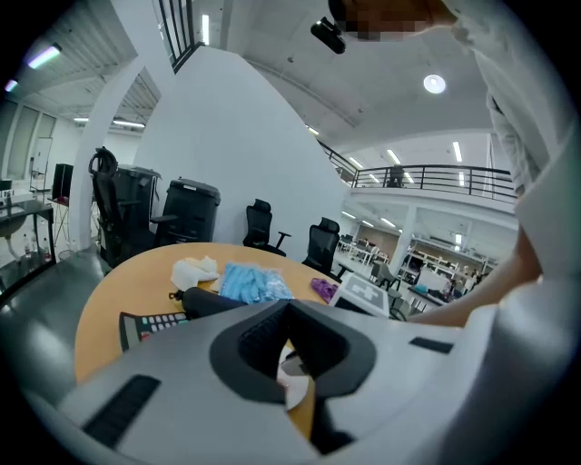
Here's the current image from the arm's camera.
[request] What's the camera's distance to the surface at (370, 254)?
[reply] 481.0 cm
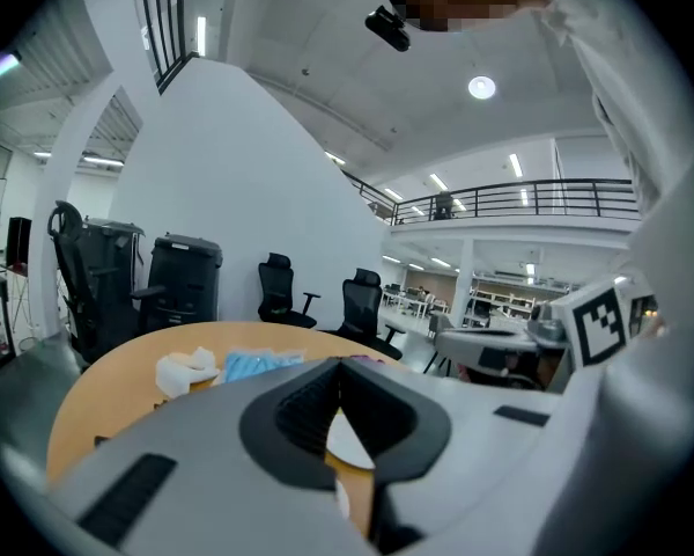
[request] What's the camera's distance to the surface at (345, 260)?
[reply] 279.5 cm
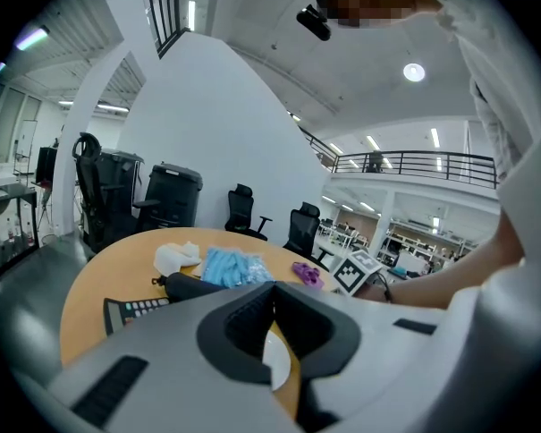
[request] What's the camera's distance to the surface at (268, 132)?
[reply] 211.7 cm
